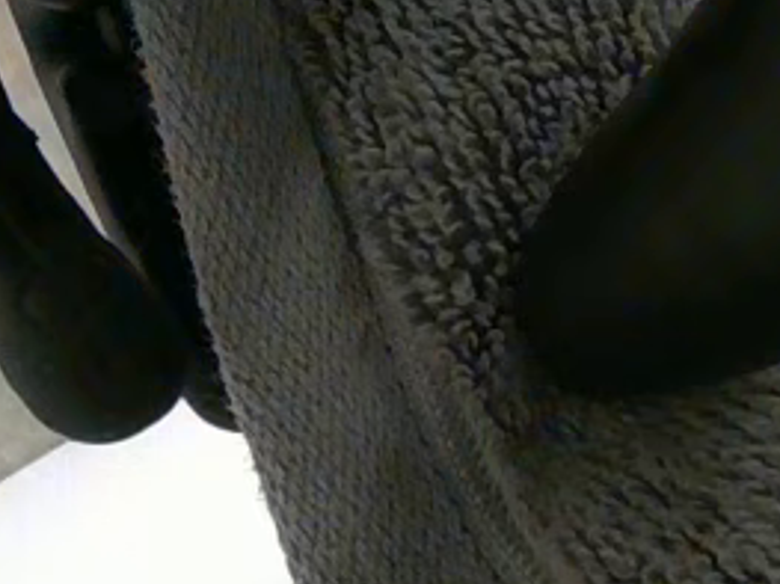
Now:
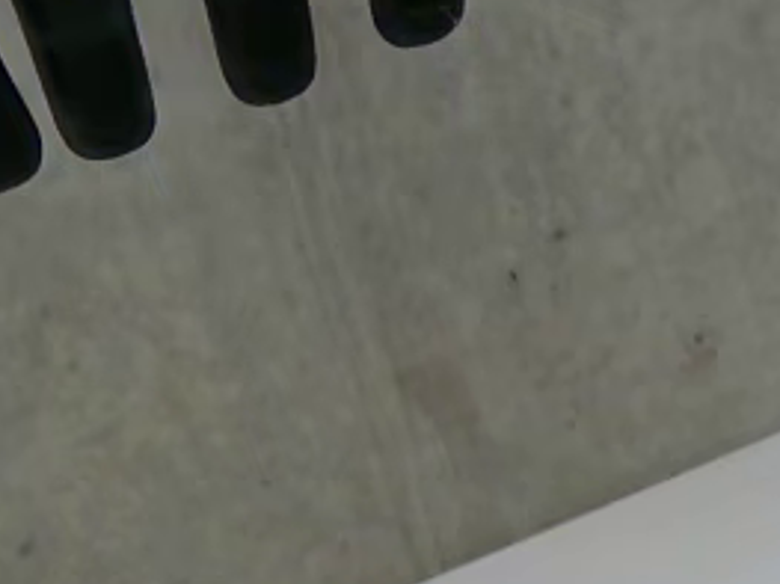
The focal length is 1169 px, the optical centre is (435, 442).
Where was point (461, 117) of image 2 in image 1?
out of view
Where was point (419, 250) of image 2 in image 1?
out of view
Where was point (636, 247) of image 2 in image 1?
out of view
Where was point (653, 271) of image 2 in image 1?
out of view
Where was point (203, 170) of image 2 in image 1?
out of view
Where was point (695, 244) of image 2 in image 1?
out of view
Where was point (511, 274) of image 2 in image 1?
out of view
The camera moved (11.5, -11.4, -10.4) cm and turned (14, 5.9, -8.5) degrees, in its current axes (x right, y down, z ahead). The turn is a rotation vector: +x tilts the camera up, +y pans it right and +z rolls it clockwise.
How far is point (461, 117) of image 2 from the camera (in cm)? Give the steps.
Match in image 1: out of view, so can't triangulate
Depth ≈ 66.8 cm
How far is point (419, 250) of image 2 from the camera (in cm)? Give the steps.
Match in image 1: out of view, so can't triangulate
Depth ≈ 66.7 cm
